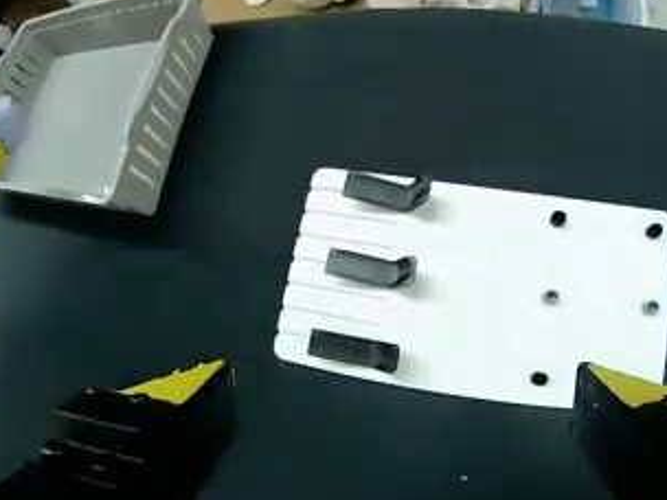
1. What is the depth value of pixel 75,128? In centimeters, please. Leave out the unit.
51
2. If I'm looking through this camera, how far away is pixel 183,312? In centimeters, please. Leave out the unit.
40
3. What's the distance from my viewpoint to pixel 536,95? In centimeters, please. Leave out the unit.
36
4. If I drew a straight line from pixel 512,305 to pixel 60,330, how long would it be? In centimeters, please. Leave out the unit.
45
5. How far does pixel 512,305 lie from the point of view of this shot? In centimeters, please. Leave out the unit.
32
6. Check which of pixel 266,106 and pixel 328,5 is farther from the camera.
pixel 328,5
